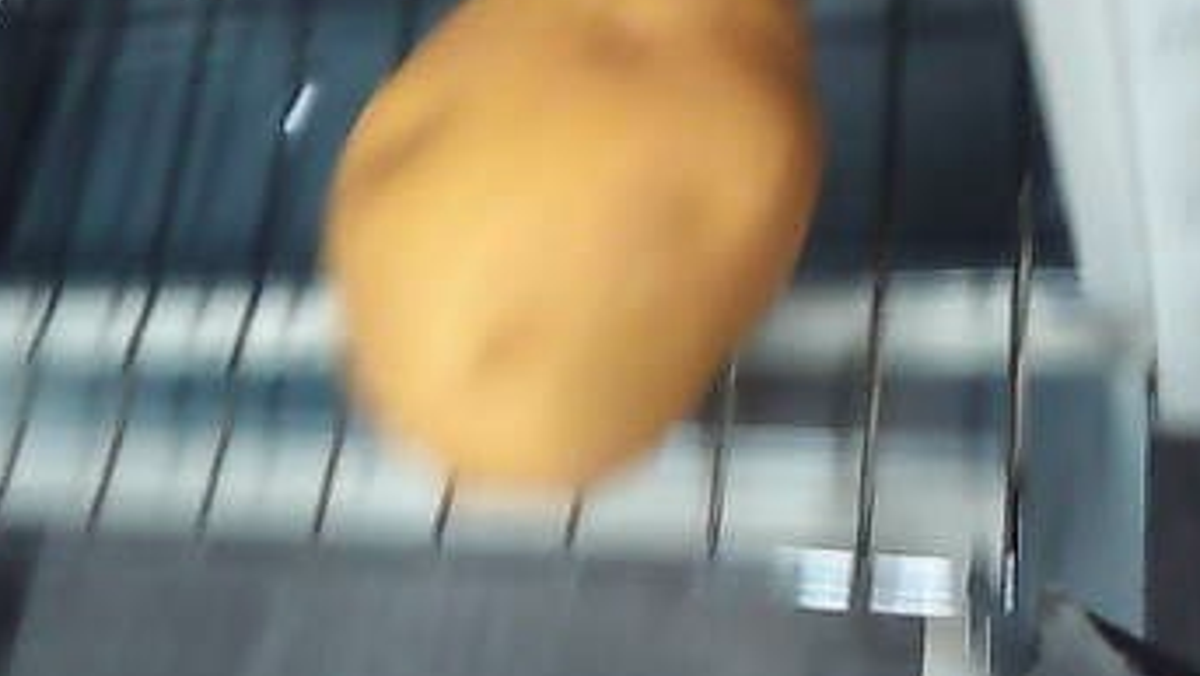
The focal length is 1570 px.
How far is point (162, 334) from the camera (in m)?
0.34
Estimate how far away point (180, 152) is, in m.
0.39
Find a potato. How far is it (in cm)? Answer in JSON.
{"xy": [572, 197], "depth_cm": 19.5}
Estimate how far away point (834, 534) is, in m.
0.31
